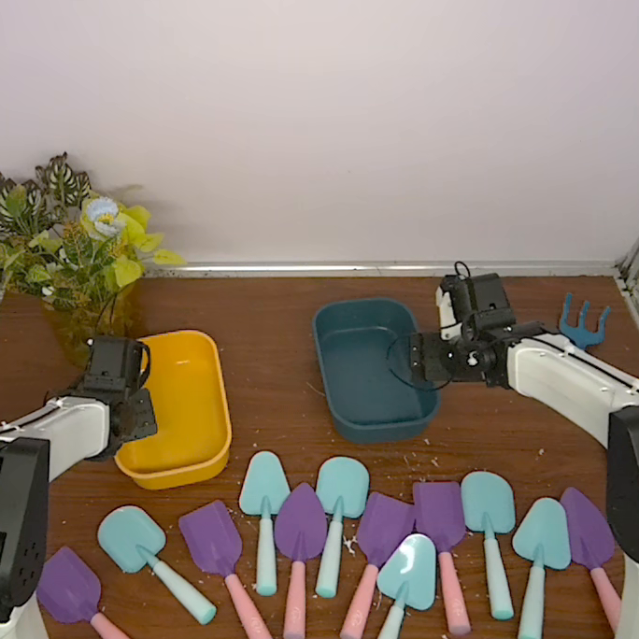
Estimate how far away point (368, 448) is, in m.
0.998
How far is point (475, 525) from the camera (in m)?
0.920
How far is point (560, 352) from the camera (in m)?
0.675
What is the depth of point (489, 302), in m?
0.800
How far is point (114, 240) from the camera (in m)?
0.907
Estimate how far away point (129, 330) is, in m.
1.135
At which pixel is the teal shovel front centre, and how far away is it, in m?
(411, 558), 0.883 m
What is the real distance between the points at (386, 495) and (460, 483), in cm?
10.6
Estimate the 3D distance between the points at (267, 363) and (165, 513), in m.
0.316
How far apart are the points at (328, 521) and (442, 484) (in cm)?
17.5
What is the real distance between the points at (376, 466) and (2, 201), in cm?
67.1
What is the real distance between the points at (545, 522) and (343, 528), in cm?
27.1
